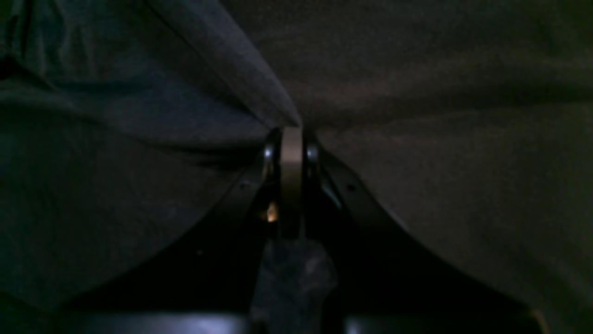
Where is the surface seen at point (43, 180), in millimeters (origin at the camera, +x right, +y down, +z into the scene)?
(-152, 8, 150)

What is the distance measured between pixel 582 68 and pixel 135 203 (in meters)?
0.300

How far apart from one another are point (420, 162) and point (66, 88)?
0.222 meters

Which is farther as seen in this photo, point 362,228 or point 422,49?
point 422,49

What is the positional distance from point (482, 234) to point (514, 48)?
0.404ft

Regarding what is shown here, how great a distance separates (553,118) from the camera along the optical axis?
0.541 feet

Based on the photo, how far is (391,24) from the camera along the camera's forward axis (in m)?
0.162

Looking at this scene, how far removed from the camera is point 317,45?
16.3 cm

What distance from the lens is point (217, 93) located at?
0.150 m

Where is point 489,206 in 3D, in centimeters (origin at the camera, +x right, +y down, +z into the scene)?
(12.6, 2.5, 16.4)

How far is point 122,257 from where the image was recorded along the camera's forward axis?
14.8 cm

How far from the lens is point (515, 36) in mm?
163

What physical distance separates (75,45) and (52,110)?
0.137 feet

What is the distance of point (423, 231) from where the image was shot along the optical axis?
163 mm

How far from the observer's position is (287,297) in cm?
13.5

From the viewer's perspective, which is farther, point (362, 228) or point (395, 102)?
point (395, 102)

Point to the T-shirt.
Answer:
(241, 60)
